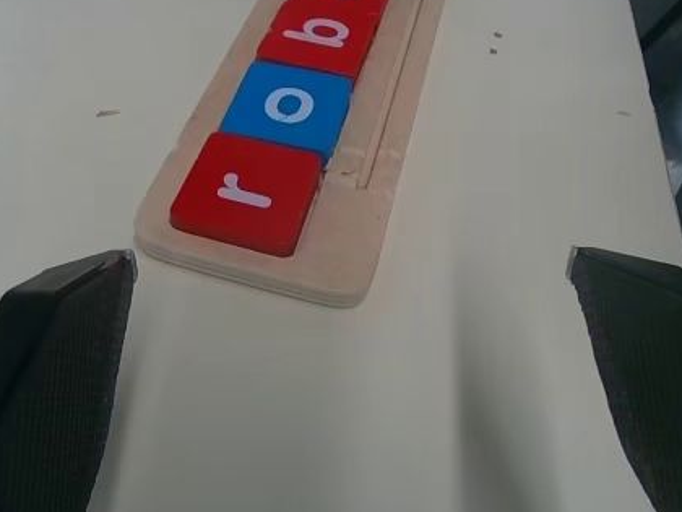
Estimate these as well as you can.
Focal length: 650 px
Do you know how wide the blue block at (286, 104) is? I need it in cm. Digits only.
3.2

